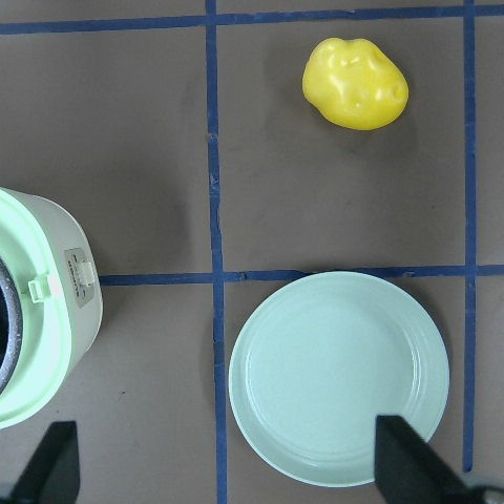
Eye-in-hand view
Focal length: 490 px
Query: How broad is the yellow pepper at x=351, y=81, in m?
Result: The yellow pepper at x=351, y=81: about 0.090 m.
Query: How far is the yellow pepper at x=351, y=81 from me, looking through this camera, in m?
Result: About 0.406 m from the camera.
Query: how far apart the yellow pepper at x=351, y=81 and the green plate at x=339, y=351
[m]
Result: Approximately 0.245 m.
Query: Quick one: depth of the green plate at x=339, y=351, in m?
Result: 0.462 m from the camera.
